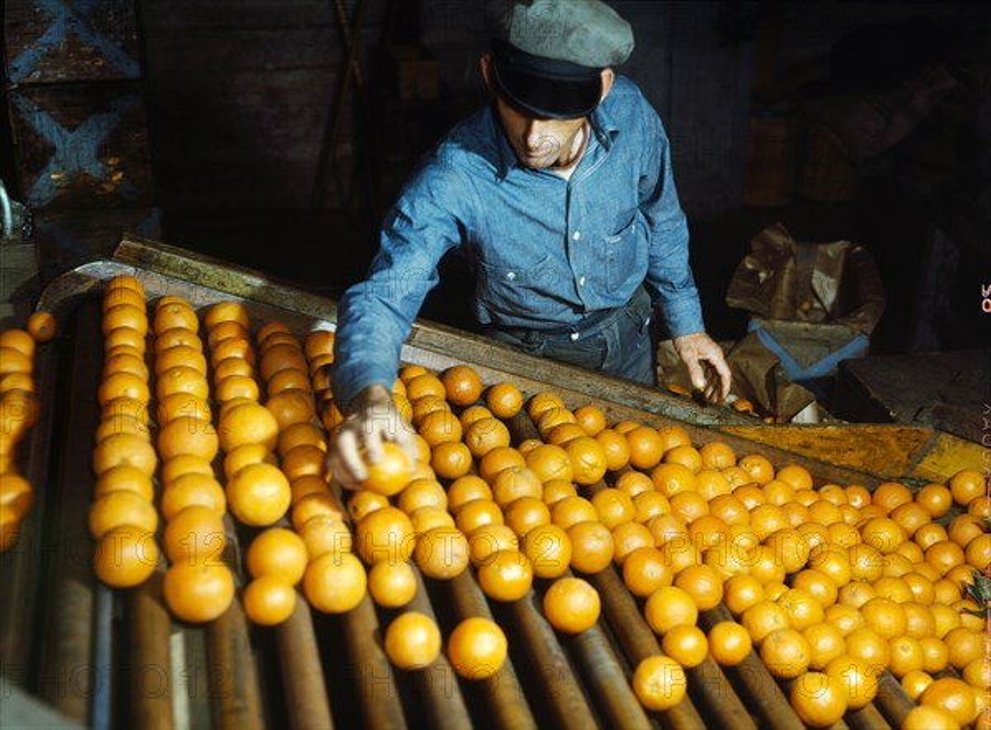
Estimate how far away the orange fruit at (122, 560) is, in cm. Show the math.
Edge pixels: (93, 556), (159, 556)
Actual size ≈ 13.3 cm
Size in the image = 159 - 93 = 66 px
Focal length ≈ 990 px
Distance from the camera = focal length × actual size / size in the image = 990 × 13.3 / 66 = 199.5 cm
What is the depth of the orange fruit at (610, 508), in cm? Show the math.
Edge pixels: (605, 488), (619, 525)
Actual size ≈ 10.5 cm
Size in the image = √((619 - 605)² + (525 - 488)²) = 40 px
Distance from the camera = focal length × actual size / size in the image = 990 × 10.5 / 40 = 259.9 cm
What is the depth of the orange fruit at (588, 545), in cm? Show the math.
Edge pixels: (590, 521), (590, 575)
Actual size ≈ 13.0 cm
Size in the image = 575 - 521 = 54 px
Distance from the camera = focal length × actual size / size in the image = 990 × 13.0 / 54 = 238.3 cm
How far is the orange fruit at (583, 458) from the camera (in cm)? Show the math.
Edge pixels: (580, 436), (595, 484)
Actual size ≈ 13.8 cm
Size in the image = √((595 - 580)² + (484 - 436)²) = 50 px
Distance from the camera = focal length × actual size / size in the image = 990 × 13.8 / 50 = 273.2 cm
